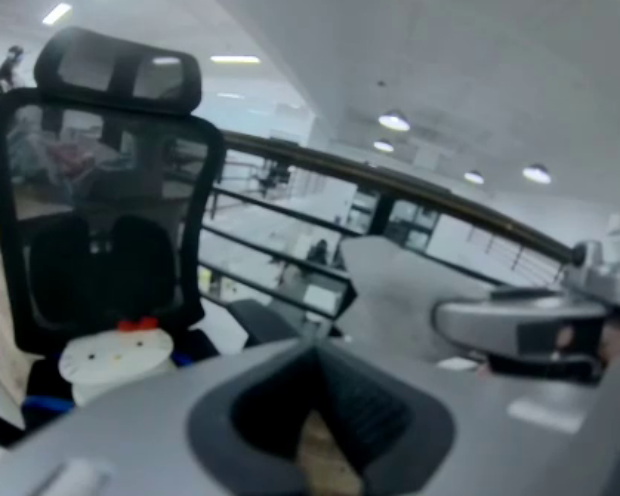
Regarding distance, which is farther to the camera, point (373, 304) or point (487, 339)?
point (373, 304)

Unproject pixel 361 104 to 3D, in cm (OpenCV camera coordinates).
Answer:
(114.4, -314.5, 422.4)

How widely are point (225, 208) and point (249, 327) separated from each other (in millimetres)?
2487

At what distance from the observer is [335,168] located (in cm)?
66.9

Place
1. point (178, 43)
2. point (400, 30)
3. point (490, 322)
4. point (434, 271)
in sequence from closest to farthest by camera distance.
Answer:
point (490, 322) < point (434, 271) < point (400, 30) < point (178, 43)

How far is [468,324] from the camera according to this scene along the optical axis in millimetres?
120

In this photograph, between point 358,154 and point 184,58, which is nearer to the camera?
point 184,58

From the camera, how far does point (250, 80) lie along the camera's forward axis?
4.208 metres

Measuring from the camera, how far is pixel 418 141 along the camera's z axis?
15.487 feet

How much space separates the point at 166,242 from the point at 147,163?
17.9 cm

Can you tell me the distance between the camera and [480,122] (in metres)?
3.337

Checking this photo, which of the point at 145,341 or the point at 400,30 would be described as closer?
the point at 145,341

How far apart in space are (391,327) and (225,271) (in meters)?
0.890

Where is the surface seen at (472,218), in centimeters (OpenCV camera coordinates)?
(51.6, -8.7, 60.6)

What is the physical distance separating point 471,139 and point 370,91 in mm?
2485

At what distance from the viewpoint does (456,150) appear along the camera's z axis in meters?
4.401

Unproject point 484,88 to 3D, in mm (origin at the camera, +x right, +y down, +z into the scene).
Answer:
(2958, -2636, 2588)

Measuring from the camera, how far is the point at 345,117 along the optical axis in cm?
493.6

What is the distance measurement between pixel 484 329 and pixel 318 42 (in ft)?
11.879

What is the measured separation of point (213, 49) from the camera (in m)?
3.294

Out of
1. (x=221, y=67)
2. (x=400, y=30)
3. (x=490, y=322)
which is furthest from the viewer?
(x=221, y=67)

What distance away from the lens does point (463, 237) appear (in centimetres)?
469.3

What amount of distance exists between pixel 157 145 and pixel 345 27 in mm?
3737
